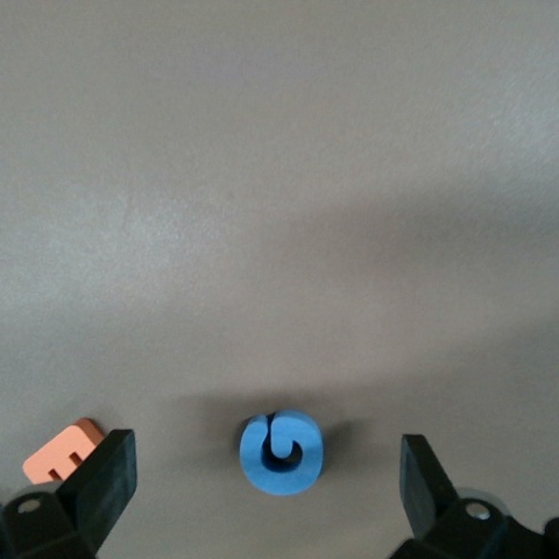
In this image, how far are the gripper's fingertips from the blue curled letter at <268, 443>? 12 mm.
